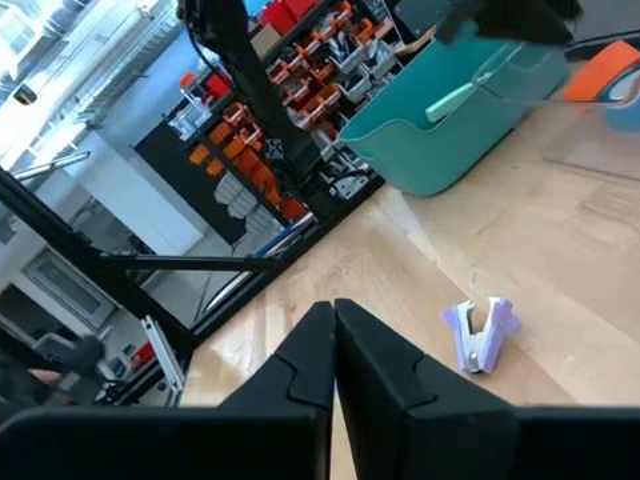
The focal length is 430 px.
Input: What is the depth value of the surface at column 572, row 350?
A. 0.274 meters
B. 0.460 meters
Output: A
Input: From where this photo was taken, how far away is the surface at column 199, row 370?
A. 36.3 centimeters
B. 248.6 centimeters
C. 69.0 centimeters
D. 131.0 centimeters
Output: C
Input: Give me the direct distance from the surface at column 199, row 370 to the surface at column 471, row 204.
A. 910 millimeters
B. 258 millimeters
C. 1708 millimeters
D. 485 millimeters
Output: D
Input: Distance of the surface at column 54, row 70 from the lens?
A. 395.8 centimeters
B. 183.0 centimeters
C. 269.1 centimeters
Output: A
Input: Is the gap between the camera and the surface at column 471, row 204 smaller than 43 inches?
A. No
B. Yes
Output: B
